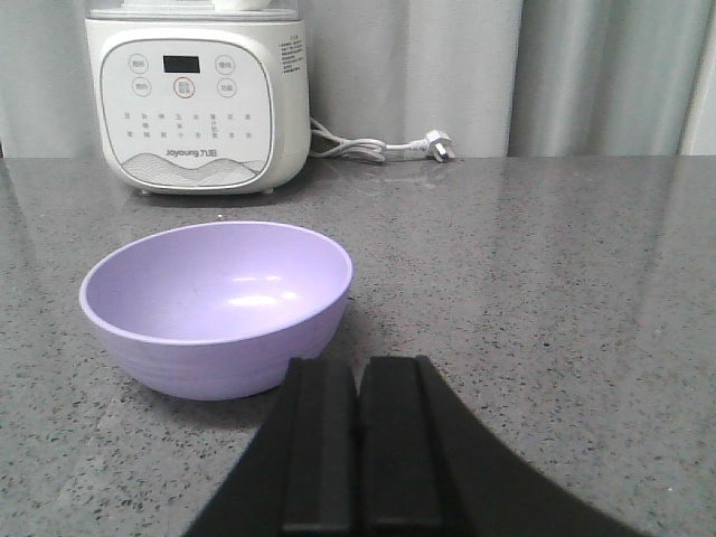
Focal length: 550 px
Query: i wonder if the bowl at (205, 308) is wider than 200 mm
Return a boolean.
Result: false
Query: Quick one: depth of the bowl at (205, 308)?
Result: 0.326 m
